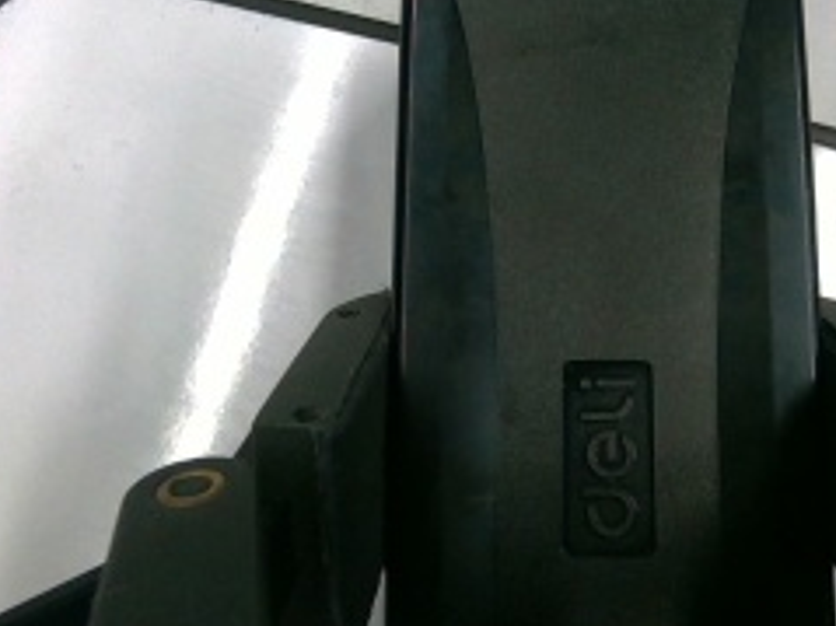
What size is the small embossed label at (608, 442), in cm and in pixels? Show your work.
Actual size ~ 1.9 cm
Edges: (608, 361), (608, 554)
Apparent size = 554 - 361 = 193 px
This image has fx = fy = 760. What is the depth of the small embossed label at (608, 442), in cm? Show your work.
Depth = focal length * actual size / apparent size = 760 * 1.9 / 193 = 7.5 cm
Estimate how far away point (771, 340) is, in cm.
7.9
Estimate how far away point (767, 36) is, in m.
0.084
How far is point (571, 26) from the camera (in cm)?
8.3
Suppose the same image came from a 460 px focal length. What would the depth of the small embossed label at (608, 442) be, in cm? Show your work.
Depth = focal length * actual size / apparent size = 460 * 1.9 / 193 = 4.5 cm
